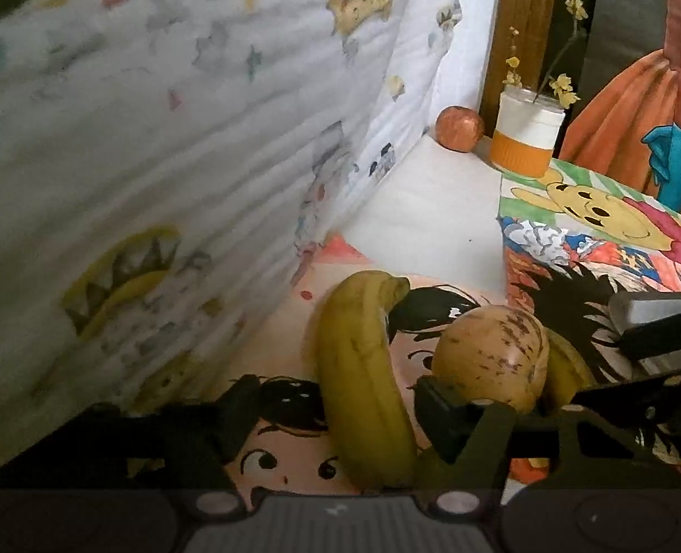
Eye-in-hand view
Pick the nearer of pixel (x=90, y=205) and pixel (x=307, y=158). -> pixel (x=90, y=205)
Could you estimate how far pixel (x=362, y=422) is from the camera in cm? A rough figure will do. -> approximately 14 cm
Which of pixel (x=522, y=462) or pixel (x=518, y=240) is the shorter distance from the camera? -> pixel (x=522, y=462)
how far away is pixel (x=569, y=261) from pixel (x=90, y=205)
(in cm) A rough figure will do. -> approximately 34 cm
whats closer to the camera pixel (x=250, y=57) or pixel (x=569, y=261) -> pixel (x=250, y=57)
